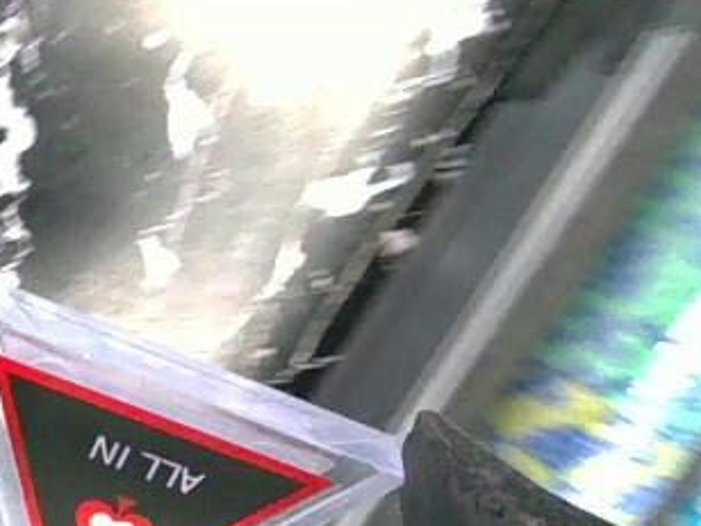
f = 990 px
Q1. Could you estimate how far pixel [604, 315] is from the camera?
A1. Roughly 19.3cm.

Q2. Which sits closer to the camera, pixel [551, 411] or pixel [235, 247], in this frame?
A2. Pixel [551, 411], I think.

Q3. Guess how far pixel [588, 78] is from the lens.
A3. 19.9cm or so.

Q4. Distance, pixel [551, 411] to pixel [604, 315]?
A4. I'd say 2.0cm.

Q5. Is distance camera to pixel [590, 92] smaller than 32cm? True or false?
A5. True

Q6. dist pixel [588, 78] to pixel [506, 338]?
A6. ~5.2cm

